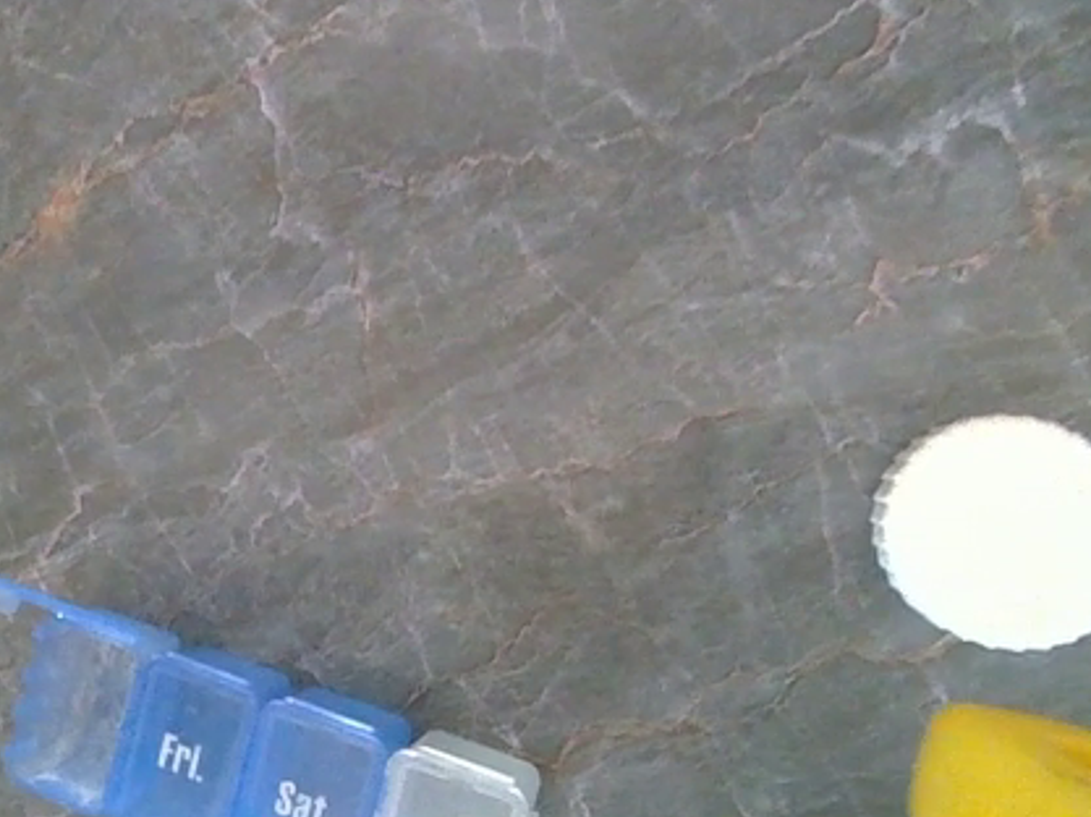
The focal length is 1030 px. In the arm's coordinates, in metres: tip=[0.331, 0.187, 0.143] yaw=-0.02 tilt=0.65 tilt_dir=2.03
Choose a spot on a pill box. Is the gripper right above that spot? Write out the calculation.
Pill box: at (226, 779)
Going straight down, the gripper lands at: (603, 608)
Offset right in the picture ≈ -0.074 m
Offset up in the picture ≈ -0.035 m
Picture right, in the arm's axes = (cos(yaw), sin(yaw)) = (cos(-0.02), sin(-0.02)) = (1.000, -0.020)
Picture up, in the arm's axes = (-sin(yaw), cos(yaw)) = (0.020, 1.000)
Move = offset right × picture right + offset up × picture up = -0.074 × (1.000, -0.020) + (-0.035) × (0.020, 1.000) = (-0.075, -0.034) m
Goal = tip + move = (0.331, 0.187) + (-0.075, -0.034) = (0.256, 0.153) m
Distance to move = √((-0.075)² + (-0.034)²) = 0.082 m
Lined up (within 0.02 m)? 0.082 ≥ 0.02, so no
